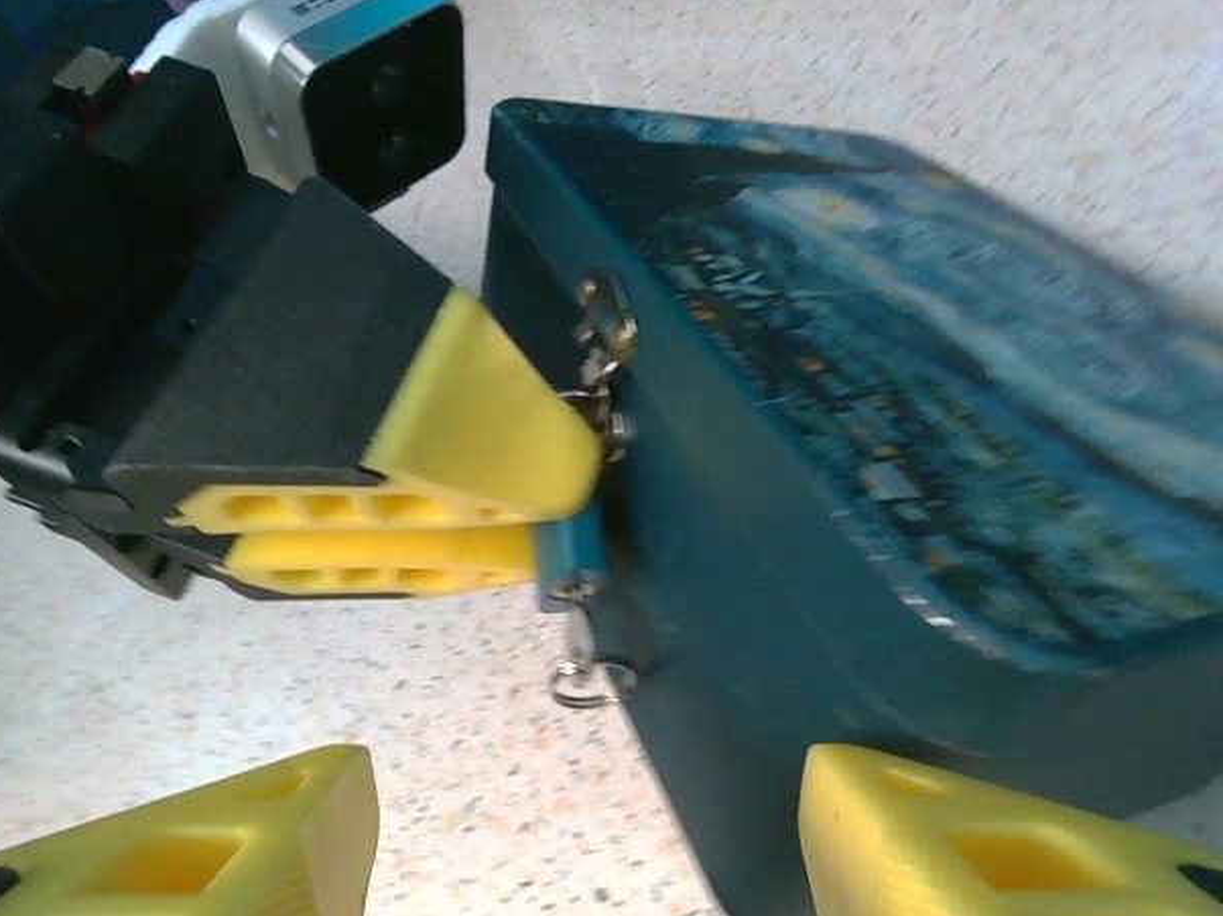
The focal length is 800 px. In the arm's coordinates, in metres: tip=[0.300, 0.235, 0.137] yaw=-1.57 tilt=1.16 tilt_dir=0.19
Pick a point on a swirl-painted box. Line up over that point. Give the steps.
Swirl-painted box: at (900, 462)
Where the gripper would land: (718, 877)
Gap right in the picture ~ 0.044 m
Gap up in the picture ~ 0.035 m
Picture right, in the arm's axes = (cos(yaw), sin(yaw)) = (cos(-1.57), sin(-1.57)) = (0.001, -1.000)
Picture up, in the arm's axes = (-sin(yaw), cos(yaw)) = (1.000, 0.001)
Move = gap right * picture right + gap up * picture up = 0.044 * (0.001, -1.000) + 0.035 * (1.000, 0.001) = (0.035, -0.044) m
Target = tip + move = (0.300, 0.235) + (0.035, -0.044) = (0.335, 0.191) m
Distance to move = sqrt(0.035**2 + (-0.044)**2) = 0.056 m
Already lined up (within 0.02 m)? 0.056 >= 0.02, so no
